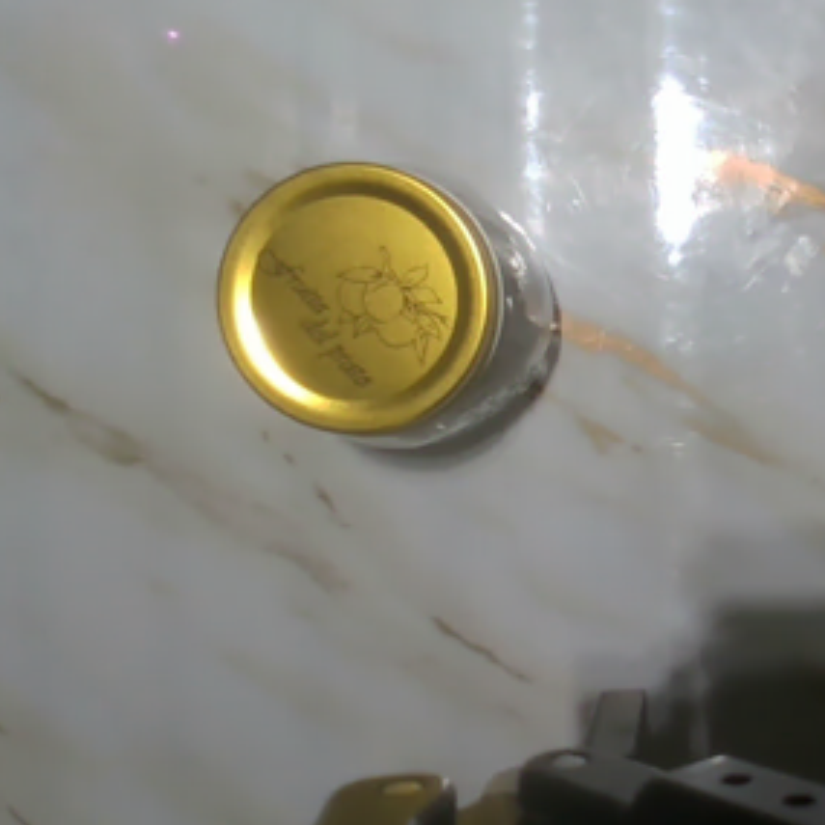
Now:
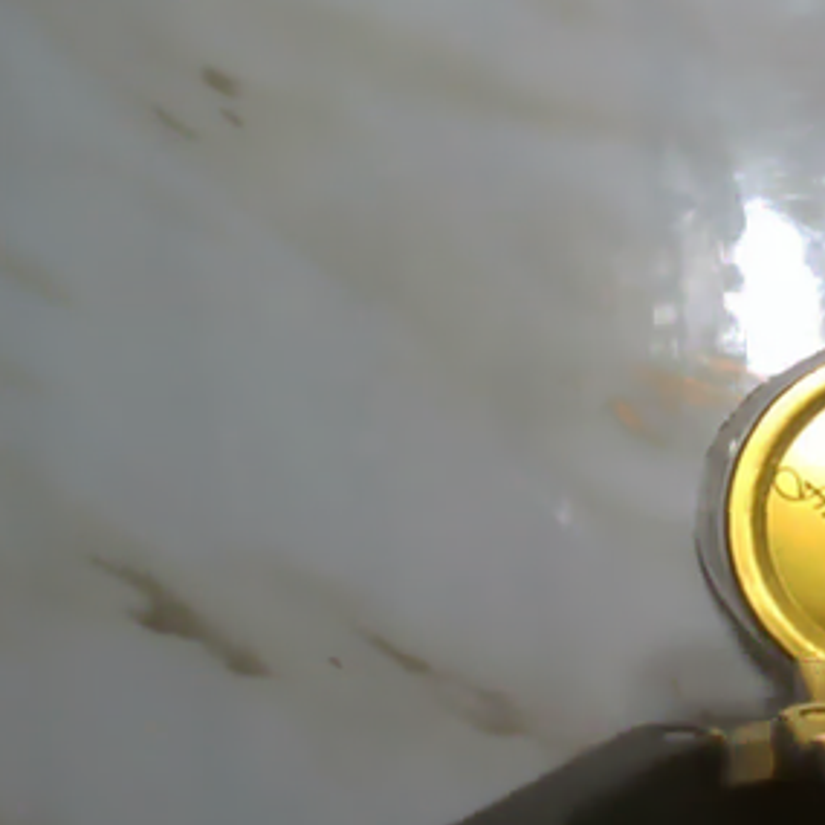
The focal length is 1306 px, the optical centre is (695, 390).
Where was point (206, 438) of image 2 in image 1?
out of view
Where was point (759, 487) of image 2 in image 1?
[247, 264]
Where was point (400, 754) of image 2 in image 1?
[41, 473]
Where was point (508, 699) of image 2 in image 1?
[130, 437]
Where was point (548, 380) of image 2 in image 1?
[180, 179]
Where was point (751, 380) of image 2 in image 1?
hidden
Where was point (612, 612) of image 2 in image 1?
[220, 374]
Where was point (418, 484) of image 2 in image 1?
[66, 257]
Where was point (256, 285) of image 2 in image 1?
out of view
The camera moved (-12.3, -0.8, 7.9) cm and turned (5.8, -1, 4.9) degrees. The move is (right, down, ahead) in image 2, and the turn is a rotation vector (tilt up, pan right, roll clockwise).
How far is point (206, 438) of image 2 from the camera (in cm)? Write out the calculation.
Match in image 1: out of view, so can't triangulate
Depth: about 35.4 cm
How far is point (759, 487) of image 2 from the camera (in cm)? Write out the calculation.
Match in image 1: (247, 264)
Lens distortion: small
Without the rotation = (247, 264) rotated by (-5.8, 1, -4.9) degrees = (270, 434)
Disparity in x = 270 - 759 = -489 px
Pixels from centre = 270 - 695 = -425 px
Depth = (focal length * move right - pixels from centre * move ahead) / disparity = (1306 * (-12.3) - (-425) * 7.9) / (-489) = (-16063.8 - (-3357.5)) / (-489) = -12706.3 / (-489) = 26.0 cm
